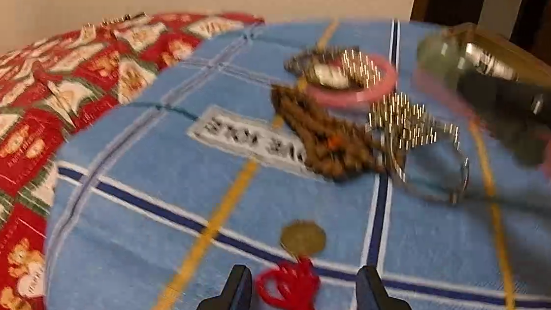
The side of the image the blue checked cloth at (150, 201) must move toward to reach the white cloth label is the right.
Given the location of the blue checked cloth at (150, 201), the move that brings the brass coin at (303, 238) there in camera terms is 8 centimetres to the left, 2 centimetres up and 0 centimetres back.
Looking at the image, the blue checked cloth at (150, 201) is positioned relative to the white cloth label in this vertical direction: down.
